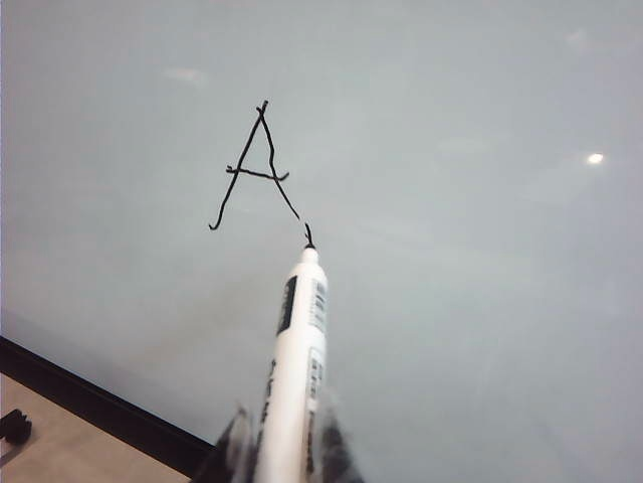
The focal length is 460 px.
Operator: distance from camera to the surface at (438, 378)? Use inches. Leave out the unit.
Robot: 12.6
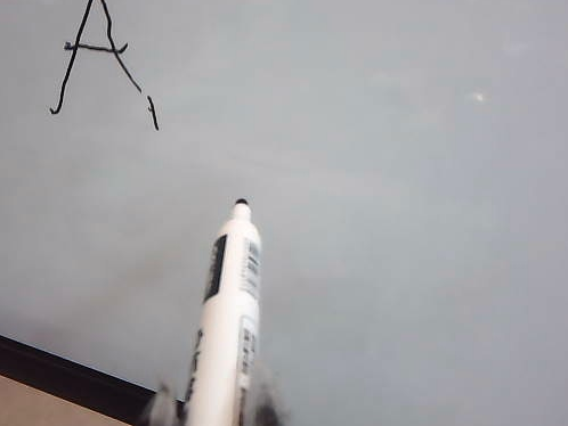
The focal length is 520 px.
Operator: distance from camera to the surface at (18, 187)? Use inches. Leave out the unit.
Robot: 16.1
